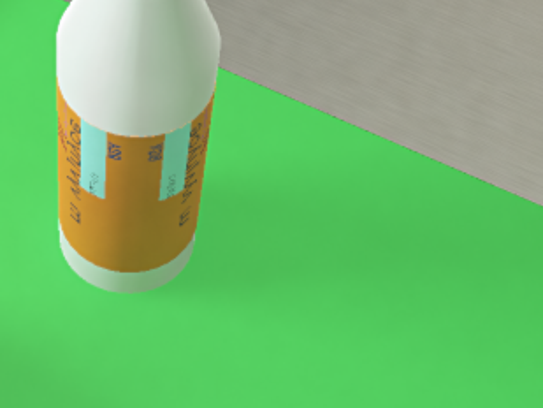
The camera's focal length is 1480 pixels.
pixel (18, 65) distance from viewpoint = 59.5 centimeters
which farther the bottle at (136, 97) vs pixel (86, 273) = pixel (86, 273)
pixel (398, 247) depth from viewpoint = 56.7 centimeters
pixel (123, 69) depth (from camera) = 44.0 centimeters
